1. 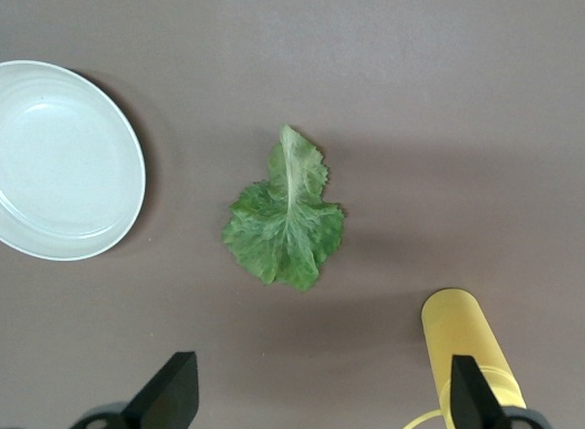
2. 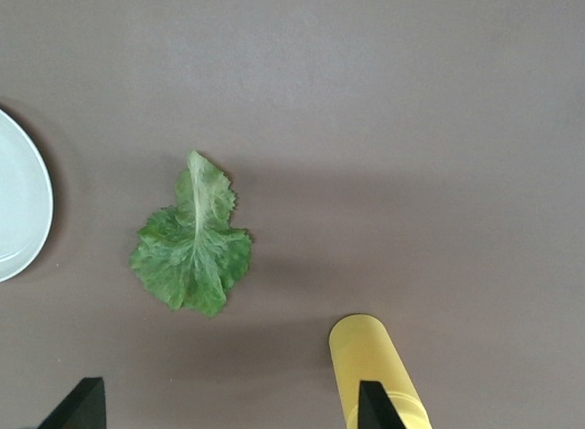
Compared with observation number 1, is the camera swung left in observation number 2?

no

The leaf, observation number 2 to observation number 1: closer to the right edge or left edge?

right edge

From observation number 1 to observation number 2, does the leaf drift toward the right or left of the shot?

left

